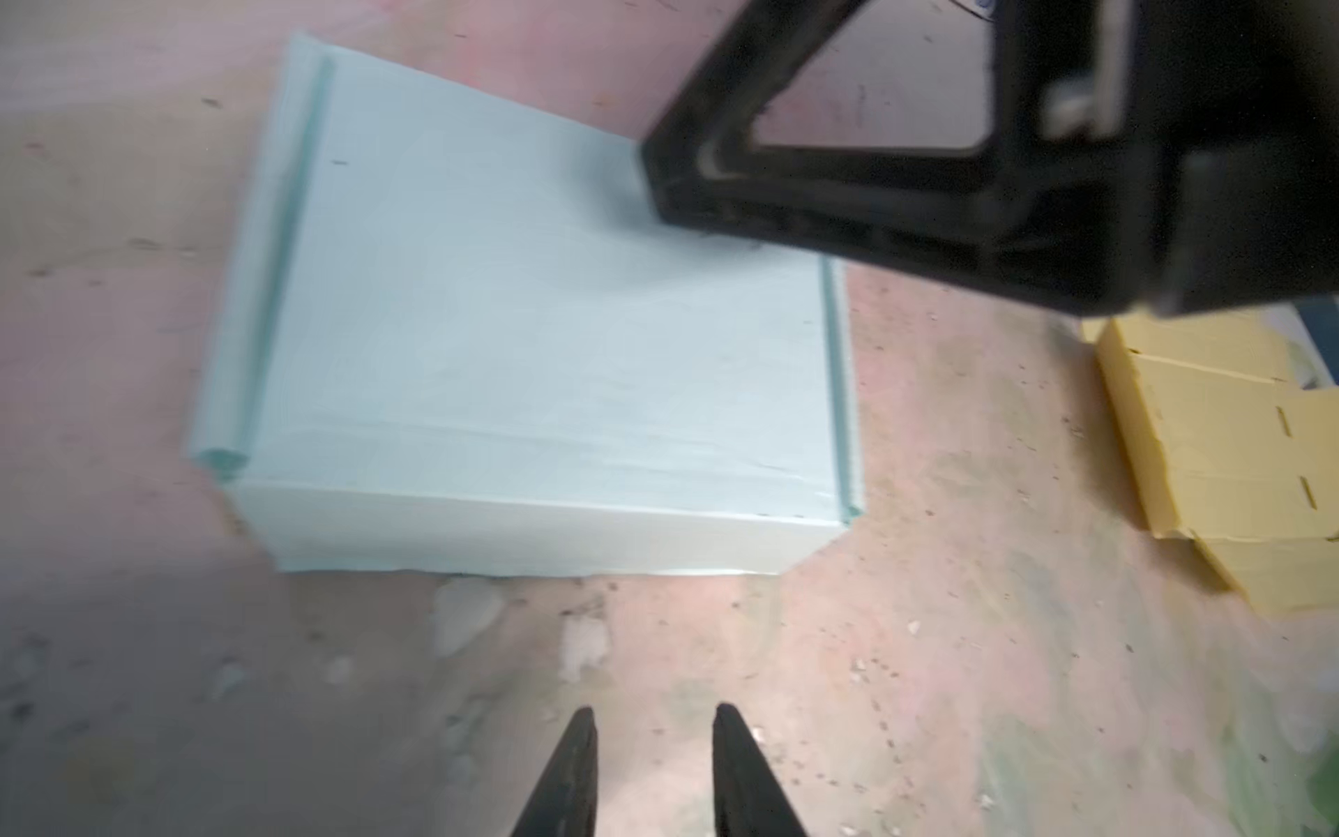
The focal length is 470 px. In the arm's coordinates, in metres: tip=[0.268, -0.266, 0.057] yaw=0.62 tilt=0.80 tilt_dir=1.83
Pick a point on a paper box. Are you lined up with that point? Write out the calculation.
Paper box: pixel (552, 347)
Spot straight below the gripper: (589, 687)
Gap right in the picture ~ -0.022 m
Gap up in the picture ~ 0.080 m
Picture right, in the arm's axes = (cos(yaw), sin(yaw)) = (cos(0.62), sin(0.62)) = (0.814, 0.581)
Picture up, in the arm's axes = (-sin(yaw), cos(yaw)) = (-0.581, 0.814)
Move = gap right * picture right + gap up * picture up = -0.022 * (0.814, 0.581) + 0.080 * (-0.581, 0.814) = (-0.064, 0.052) m
Goal = tip + move = (0.268, -0.266) + (-0.064, 0.052) = (0.204, -0.214) m
Length of the move = sqrt((-0.064)**2 + 0.052**2) = 0.082 m
Lined up (within 0.02 m)? 0.082 >= 0.02, so no
